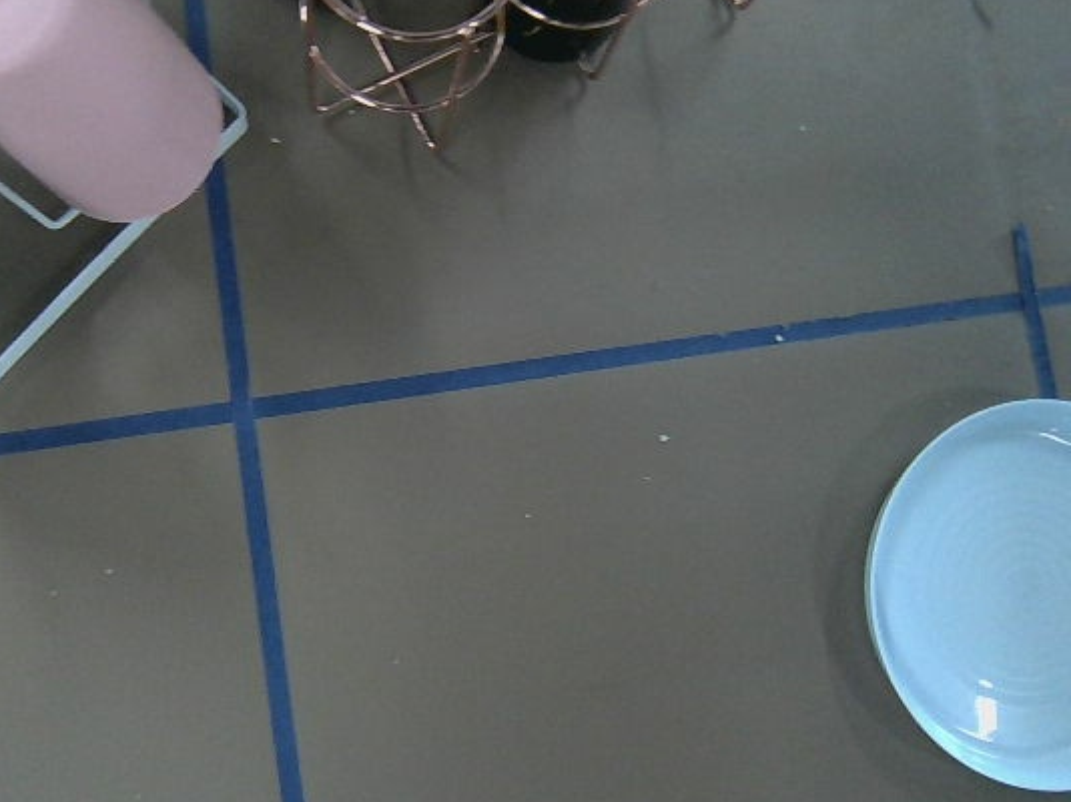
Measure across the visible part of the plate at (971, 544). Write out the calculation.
Actual size ≈ 16.3 cm
Opposite edges: (968, 418), (968, 764)
Size in pixels = 764 − 418 = 346 px
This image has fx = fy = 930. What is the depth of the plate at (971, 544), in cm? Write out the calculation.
Distance from the camera = focal length × actual size / size in pixels = 930 × 16.3 / 346 = 43.8 cm
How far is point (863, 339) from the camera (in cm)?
46.5
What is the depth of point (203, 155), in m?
0.37
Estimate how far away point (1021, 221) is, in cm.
48.0
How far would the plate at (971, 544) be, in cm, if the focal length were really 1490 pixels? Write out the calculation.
Distance from the camera = focal length × actual size / size in pixels = 1490 × 16.3 / 346 = 70.2 cm
